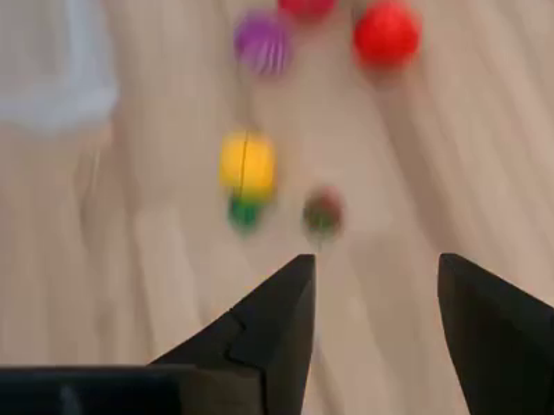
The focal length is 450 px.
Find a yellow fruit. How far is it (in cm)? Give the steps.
Location: (247, 149)
Endpoints: (247, 132), (247, 199)
Size in the image = 199 - 132 = 67 px
True size ≈ 5.6 cm
Distance from the camera = focal length · true size / size in the image = 450 · 5.6 / 67 = 37.6 cm
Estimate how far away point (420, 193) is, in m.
0.397
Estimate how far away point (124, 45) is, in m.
0.463
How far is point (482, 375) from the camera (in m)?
0.083
